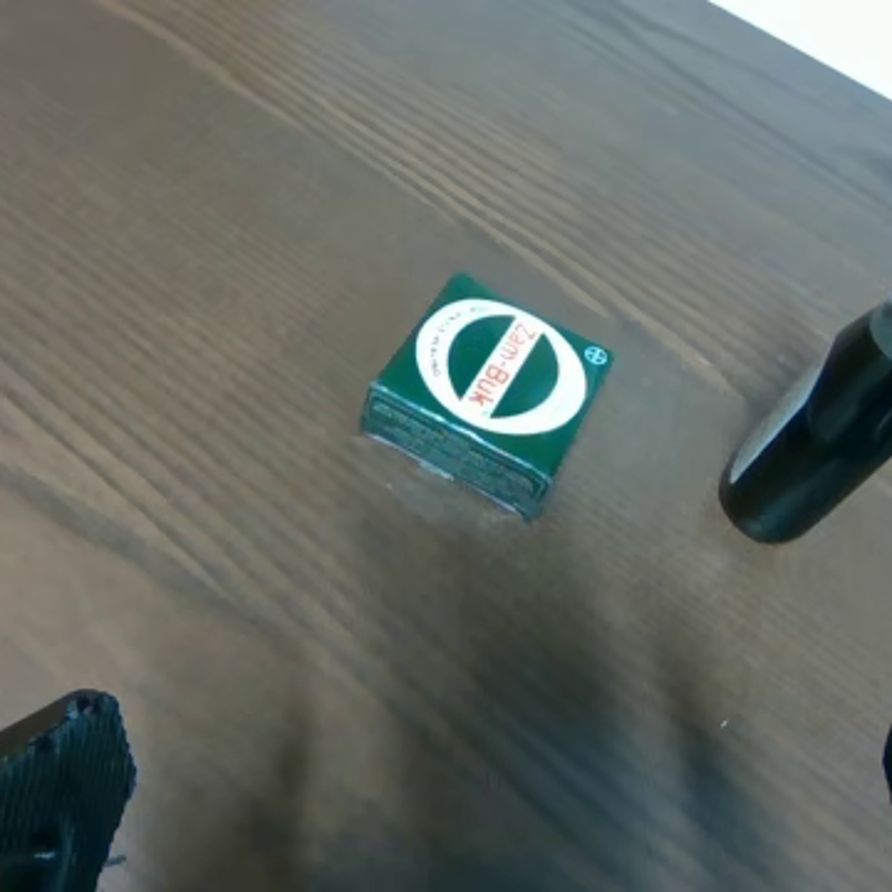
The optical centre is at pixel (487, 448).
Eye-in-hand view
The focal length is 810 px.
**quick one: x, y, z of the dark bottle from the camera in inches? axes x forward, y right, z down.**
[9.1, 4.1, -0.5]

